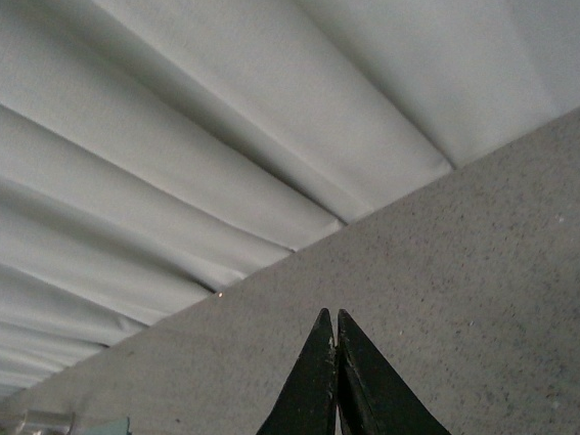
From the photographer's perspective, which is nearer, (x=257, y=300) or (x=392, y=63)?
(x=392, y=63)

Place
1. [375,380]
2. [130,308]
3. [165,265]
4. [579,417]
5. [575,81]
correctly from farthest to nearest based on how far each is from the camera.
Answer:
[130,308], [165,265], [575,81], [579,417], [375,380]

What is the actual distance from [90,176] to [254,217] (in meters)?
0.170

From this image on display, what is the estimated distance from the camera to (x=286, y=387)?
2.78 inches

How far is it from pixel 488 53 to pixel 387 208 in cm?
18.6

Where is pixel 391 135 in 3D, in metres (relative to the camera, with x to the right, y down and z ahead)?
(0.092, -0.074, 0.370)

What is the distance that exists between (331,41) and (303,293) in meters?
0.283

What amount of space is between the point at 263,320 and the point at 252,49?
34.1 cm

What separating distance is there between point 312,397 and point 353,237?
0.407 meters

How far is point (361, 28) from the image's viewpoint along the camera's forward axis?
12.39 inches

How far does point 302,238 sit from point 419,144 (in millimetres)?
185

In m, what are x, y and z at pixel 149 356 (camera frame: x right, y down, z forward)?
(-0.245, 0.244, 0.703)

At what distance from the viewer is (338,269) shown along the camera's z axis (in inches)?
18.30

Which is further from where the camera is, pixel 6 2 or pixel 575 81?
pixel 575 81

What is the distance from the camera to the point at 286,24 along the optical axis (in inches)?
11.44

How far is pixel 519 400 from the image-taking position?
28.2 centimetres

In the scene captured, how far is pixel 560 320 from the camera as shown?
28.6 centimetres

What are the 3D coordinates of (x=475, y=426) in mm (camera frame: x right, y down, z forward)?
(137, 154, 294)

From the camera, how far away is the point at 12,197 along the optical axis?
0.473 m

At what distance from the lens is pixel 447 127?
390 millimetres

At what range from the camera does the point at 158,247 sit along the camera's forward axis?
1.894 feet

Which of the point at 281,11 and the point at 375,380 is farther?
the point at 281,11

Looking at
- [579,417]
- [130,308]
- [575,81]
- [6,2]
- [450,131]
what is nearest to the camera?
[579,417]
